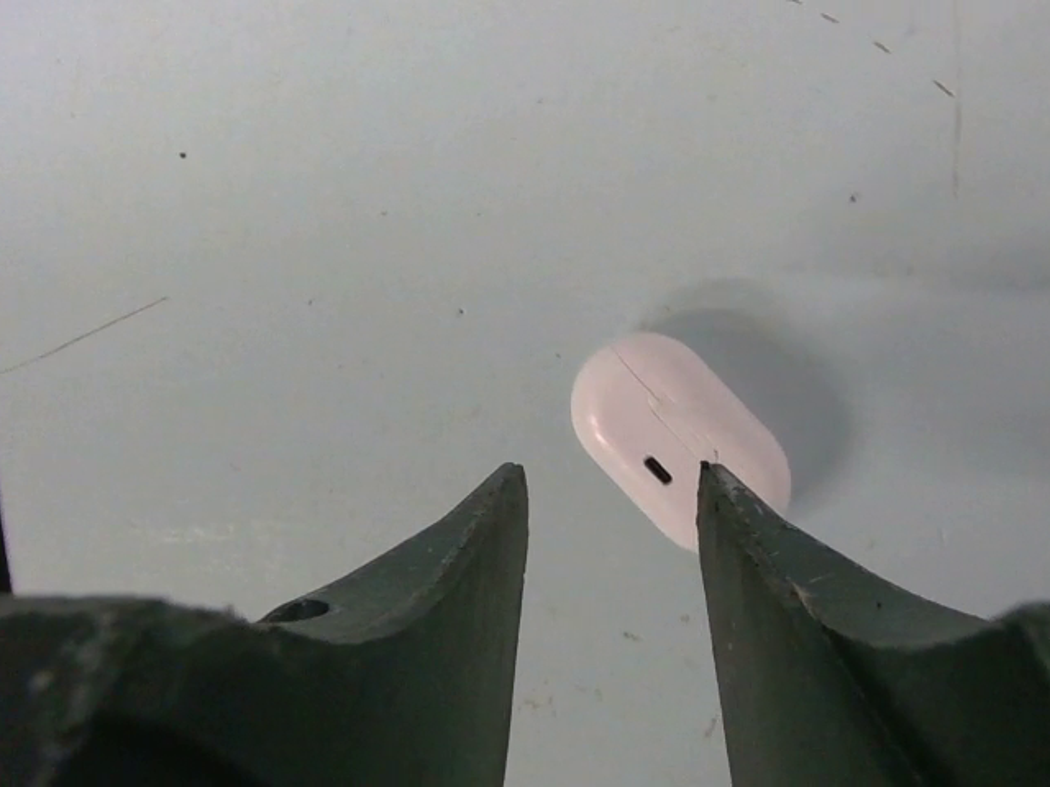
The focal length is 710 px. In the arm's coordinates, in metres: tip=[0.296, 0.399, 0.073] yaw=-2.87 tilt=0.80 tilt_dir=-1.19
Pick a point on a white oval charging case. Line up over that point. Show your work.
White oval charging case: pixel (658, 417)
Going straight down, the gripper lands at: (627, 449)
Error right in the image ≈ 0.008 m
Error up in the image ≈ 0.008 m
Image right, in the arm's axes = (cos(yaw), sin(yaw)) = (cos(-2.87), sin(-2.87)) = (-0.963, -0.268)
Image up, in the arm's axes = (-sin(yaw), cos(yaw)) = (0.268, -0.963)
Move = error right × image right + error up × image up = 0.008 × (-0.963, -0.268) + 0.008 × (0.268, -0.963) = (-0.006, -0.010) m
Goal = tip + move = (0.296, 0.399) + (-0.006, -0.010) = (0.290, 0.389) m
Length of the move = √((-0.006)² + (-0.010)²) = 0.012 m
Already lined up (within 0.02 m)? 0.012 < 0.02, so yes
